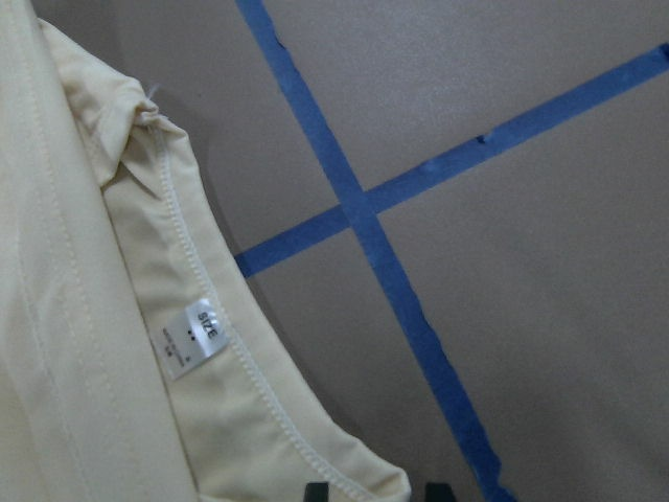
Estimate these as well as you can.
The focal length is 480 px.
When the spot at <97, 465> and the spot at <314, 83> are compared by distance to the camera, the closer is the spot at <97, 465>.
